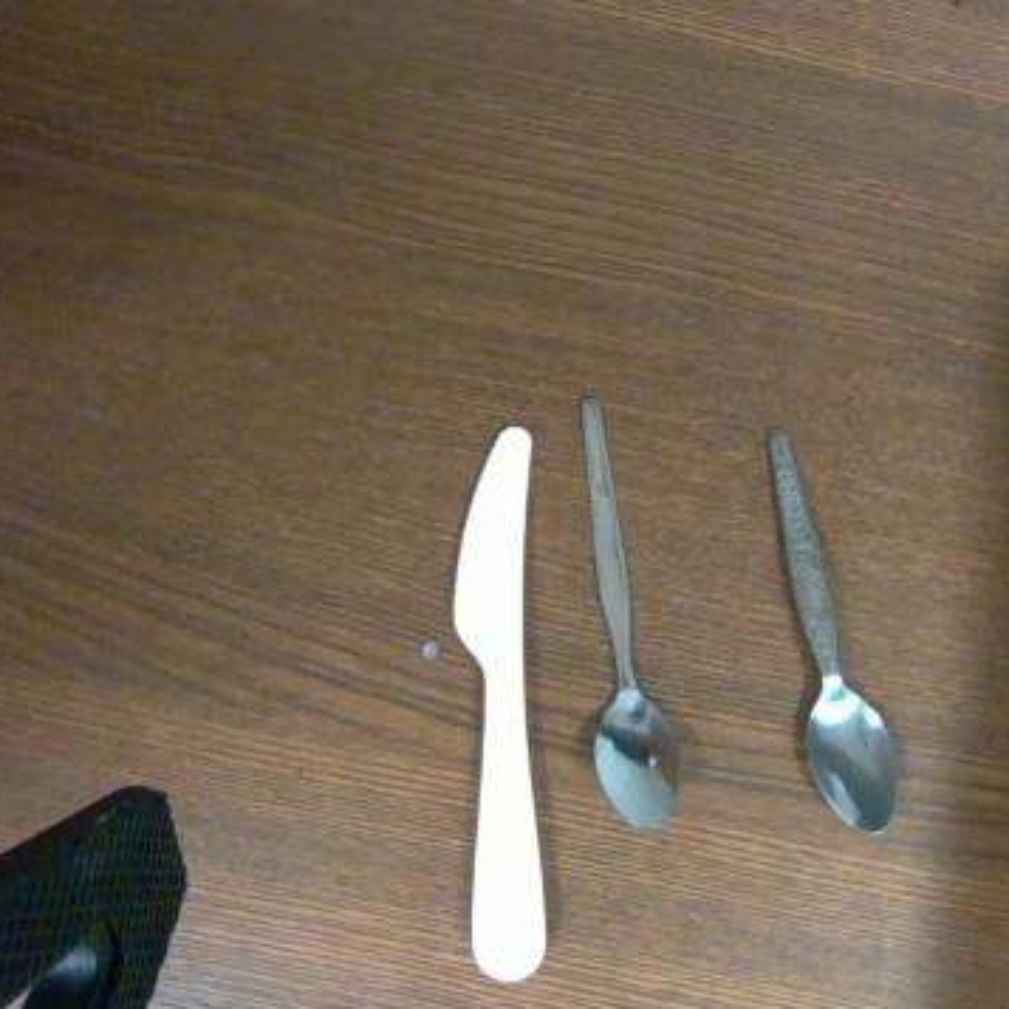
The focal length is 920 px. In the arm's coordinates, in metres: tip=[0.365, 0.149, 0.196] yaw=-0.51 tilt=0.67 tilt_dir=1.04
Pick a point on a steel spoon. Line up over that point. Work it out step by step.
Steel spoon: at (852, 750)
Where the gripper would land: (601, 750)
Error right in the image ~ 0.081 m
Error up in the image ~ 0.001 m
Image right, in the arm's axes = (cos(yaw), sin(yaw)) = (cos(-0.51), sin(-0.51)) = (0.873, -0.488)
Image up, in the arm's axes = (-sin(yaw), cos(yaw)) = (0.488, 0.873)
Move = error right * image right + error up * image up = 0.081 * (0.873, -0.488) + 0.001 * (0.488, 0.873) = (0.071, -0.039) m
New position = tip + move = (0.365, 0.149) + (0.071, -0.039) = (0.436, 0.110) m
Length of the move = sqrt(0.071**2 + (-0.039)**2) = 0.081 m
Lined up before moving (within 0.02 m)? 0.081 >= 0.02, so no
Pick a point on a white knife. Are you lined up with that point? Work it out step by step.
White knife: at (487, 583)
Where the gripper would land: (601, 750)
Error right in the image ~ -0.039 m
Error up in the image ~ 0.053 m
Image right, in the arm's axes = (cos(yaw), sin(yaw)) = (cos(-0.51), sin(-0.51)) = (0.873, -0.488)
Image up, in the arm's axes = (-sin(yaw), cos(yaw)) = (0.488, 0.873)
Move = error right * image right + error up * image up = -0.039 * (0.873, -0.488) + 0.053 * (0.488, 0.873) = (-0.008, 0.065) m
New position = tip + move = (0.365, 0.149) + (-0.008, 0.065) = (0.357, 0.214) m
Length of the move = sqrt((-0.008)**2 + 0.065**2) = 0.065 m
Lined up (within 0.02 m)? 0.065 >= 0.02, so no
